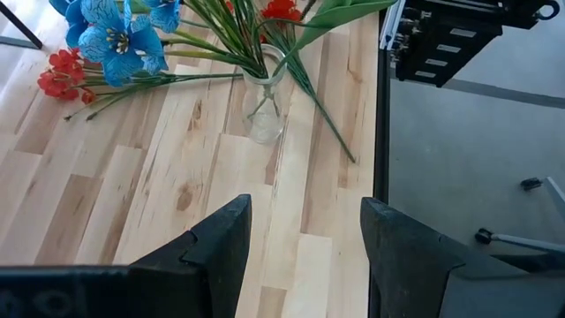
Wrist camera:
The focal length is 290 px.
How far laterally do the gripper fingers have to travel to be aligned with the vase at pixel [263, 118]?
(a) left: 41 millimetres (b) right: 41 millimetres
(a)
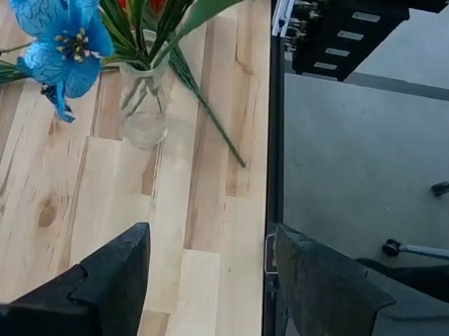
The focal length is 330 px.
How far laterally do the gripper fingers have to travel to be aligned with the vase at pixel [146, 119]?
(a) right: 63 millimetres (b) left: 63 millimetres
(b)
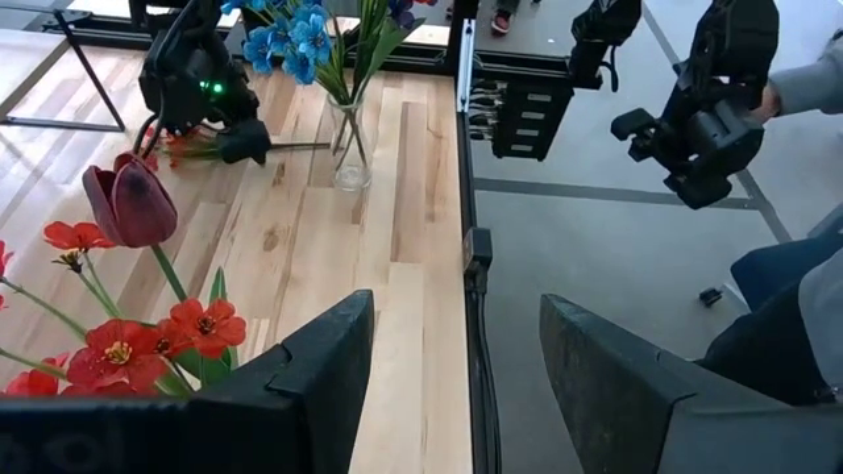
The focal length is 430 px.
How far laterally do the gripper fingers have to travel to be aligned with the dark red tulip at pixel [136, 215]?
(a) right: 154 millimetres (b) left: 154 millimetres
(b)
